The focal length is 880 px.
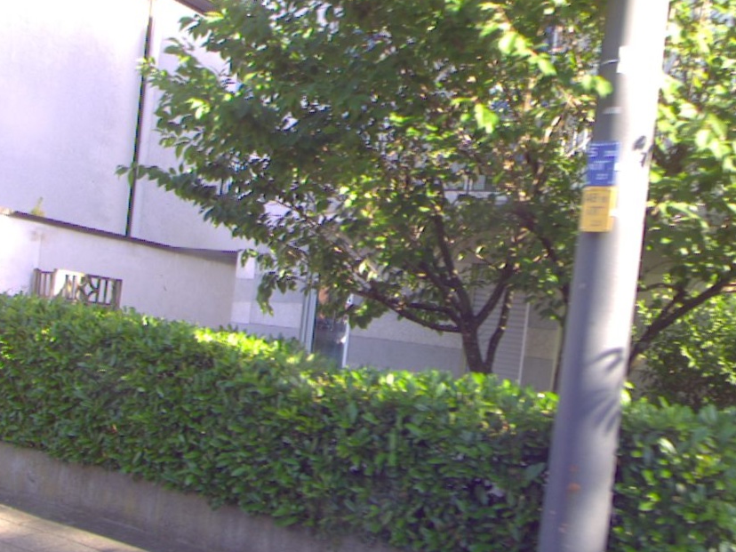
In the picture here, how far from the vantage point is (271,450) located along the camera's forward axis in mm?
5169

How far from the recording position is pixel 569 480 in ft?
12.6

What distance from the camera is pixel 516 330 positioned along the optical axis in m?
9.16

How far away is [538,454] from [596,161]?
1402 mm

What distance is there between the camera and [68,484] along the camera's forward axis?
20.4ft

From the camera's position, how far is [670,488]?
393cm

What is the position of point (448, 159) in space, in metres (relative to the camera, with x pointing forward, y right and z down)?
(5.22, 0.47, -0.65)

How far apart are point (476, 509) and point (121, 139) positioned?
17217 millimetres

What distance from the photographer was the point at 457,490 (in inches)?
177

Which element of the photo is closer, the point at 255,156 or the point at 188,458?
the point at 188,458

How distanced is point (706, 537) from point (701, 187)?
1770 mm

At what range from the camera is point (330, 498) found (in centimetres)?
490

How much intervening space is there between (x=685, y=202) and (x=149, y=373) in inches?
136

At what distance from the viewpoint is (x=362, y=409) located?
4933 millimetres

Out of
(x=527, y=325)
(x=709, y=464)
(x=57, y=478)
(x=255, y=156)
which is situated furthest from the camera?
(x=527, y=325)

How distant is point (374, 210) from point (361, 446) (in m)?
1.67

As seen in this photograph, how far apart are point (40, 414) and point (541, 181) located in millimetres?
3972

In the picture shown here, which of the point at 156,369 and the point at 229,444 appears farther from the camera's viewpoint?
the point at 156,369

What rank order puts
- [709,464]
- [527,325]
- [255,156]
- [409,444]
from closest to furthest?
[709,464] < [409,444] < [255,156] < [527,325]

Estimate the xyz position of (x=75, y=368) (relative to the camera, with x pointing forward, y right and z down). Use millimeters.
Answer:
(6196, -2036, 630)

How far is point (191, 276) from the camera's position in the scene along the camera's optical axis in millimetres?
17088

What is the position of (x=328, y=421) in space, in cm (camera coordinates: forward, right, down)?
(498, -22, 81)

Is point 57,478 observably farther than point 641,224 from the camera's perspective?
Yes
